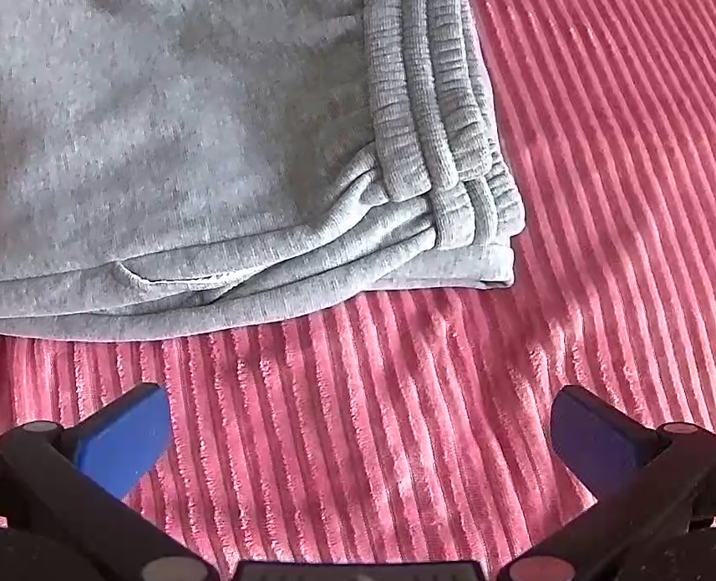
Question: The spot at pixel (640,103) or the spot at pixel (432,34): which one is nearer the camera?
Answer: The spot at pixel (432,34) is closer.

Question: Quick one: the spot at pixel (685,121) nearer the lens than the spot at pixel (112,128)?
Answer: nope

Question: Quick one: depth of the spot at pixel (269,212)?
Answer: 0.284 m.

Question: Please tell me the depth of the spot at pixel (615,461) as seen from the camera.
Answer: It's about 0.103 m away.

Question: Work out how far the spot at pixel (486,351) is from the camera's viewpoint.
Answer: Roughly 0.320 m.

